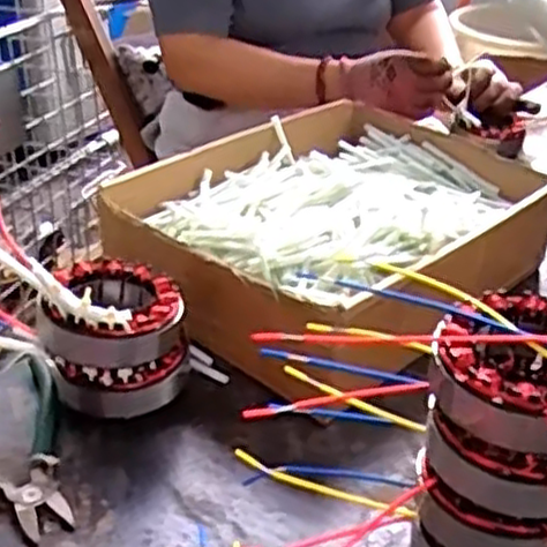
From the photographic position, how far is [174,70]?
1.104 m

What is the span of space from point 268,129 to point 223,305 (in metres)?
0.203

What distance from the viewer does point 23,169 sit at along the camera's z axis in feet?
4.399

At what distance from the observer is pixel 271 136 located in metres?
0.732

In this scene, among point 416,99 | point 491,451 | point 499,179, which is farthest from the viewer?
point 416,99

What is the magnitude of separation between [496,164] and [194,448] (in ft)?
1.280

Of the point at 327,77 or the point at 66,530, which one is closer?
the point at 66,530

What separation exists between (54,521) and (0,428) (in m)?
0.093

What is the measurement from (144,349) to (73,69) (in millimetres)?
909

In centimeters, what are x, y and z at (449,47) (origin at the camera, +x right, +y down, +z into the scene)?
(25.6, -32.9, 120.0)

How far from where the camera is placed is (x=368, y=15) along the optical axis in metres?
1.118

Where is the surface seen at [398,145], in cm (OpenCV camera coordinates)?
(11.6, -11.9, 77.1)

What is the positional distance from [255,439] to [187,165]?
24.6 cm

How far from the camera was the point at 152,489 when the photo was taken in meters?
0.507

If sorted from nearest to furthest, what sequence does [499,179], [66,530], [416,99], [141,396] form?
1. [66,530]
2. [141,396]
3. [499,179]
4. [416,99]

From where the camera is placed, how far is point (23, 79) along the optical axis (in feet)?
4.213

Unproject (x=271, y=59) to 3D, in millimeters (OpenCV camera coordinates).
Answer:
(-2, -274, 1067)

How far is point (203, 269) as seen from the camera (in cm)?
60.1

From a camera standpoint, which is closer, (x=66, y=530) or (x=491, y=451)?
(x=491, y=451)

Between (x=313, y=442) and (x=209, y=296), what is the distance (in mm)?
131

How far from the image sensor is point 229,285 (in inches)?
23.41

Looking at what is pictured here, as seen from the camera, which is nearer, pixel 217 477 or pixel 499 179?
pixel 217 477

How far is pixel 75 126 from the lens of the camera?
140.9cm
